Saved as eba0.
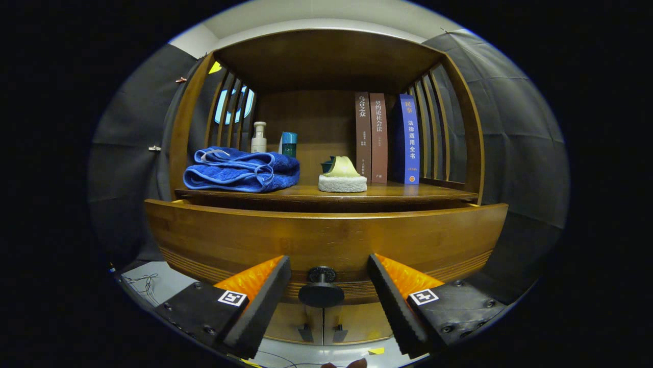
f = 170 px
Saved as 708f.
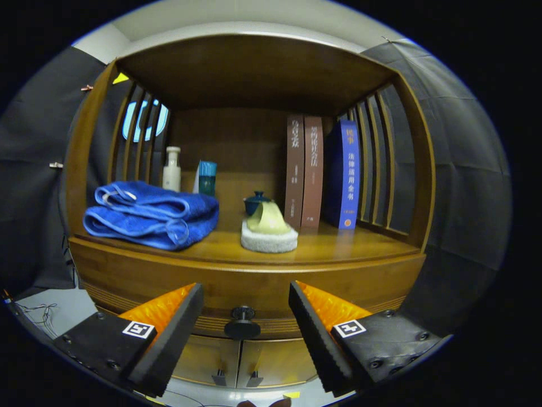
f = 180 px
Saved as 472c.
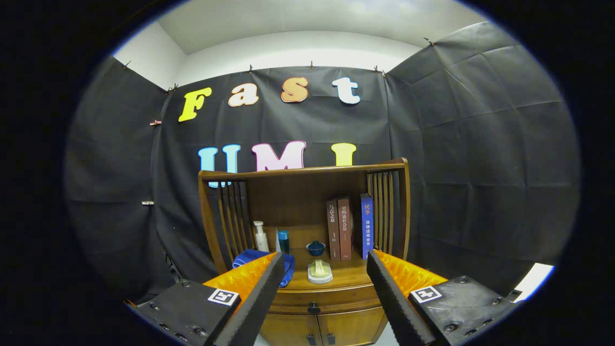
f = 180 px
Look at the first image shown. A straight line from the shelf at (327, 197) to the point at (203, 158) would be 22 cm long.
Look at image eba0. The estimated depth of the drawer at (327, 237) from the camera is 14 cm.
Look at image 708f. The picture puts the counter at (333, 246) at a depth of 24 cm.
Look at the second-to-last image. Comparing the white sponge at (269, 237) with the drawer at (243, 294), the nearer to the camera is the drawer.
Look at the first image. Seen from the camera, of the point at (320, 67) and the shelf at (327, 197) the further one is the point at (320, 67).
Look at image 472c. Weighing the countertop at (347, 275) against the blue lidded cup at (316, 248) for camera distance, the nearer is the countertop.
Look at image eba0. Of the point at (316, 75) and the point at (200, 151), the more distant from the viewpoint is the point at (316, 75).
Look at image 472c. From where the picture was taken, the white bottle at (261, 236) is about 61 cm away.
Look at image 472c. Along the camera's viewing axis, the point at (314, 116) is 122 cm out.
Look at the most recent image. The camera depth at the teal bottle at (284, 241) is 61 cm.
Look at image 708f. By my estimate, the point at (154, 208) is 20 cm from the camera.
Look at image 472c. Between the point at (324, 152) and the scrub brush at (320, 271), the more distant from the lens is the point at (324, 152).
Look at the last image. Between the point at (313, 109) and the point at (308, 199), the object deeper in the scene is the point at (313, 109).
